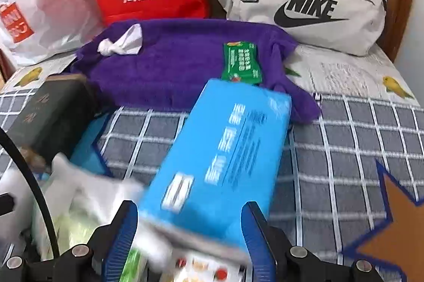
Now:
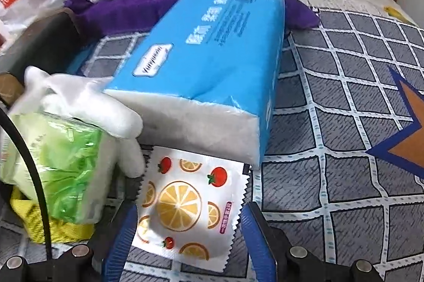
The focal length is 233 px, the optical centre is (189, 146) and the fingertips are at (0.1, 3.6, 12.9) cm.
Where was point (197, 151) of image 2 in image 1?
[206, 253]
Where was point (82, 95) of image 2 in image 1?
[114, 205]
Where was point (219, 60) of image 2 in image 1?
[232, 203]
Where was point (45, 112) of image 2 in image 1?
[78, 213]
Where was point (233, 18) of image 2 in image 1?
[246, 148]
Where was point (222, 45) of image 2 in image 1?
[234, 188]
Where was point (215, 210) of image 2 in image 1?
out of view
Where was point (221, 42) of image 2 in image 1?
[234, 185]
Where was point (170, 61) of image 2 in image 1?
[191, 197]
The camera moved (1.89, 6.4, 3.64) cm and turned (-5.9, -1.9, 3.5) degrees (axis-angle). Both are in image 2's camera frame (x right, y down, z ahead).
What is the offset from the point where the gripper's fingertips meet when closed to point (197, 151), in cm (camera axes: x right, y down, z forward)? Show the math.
Match in image 1: (206, 253)
Lens distortion: too large to triangulate
Depth by eye ≈ 14.2 cm
Right of the camera = (x - centre x) * depth / focal length = (197 - 189) * 14.2 / 233 = 0.5 cm
Down from the camera = (y - centre y) * depth / focal length = (151 - 146) * 14.2 / 233 = 0.3 cm
Offset = (right, down, depth) - fingertips = (0.5, 0.3, 14.2) - (0.1, 3.6, 12.9) = (0.4, -3.3, 1.3) cm
Between the fingers? no
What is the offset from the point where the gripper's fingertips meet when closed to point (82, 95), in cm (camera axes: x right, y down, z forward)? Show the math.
Match in image 1: (114, 205)
Lens distortion: too large to triangulate
Depth by eye ≈ 11.9 cm
Right of the camera ≈ -6.0 cm
Down from the camera ≈ -2.9 cm
Offset = (right, down, depth) - fingertips = (-6.0, -2.9, 11.9) - (0.1, 3.6, 12.9) = (-6.1, -6.5, -1.0) cm
Between the fingers? no
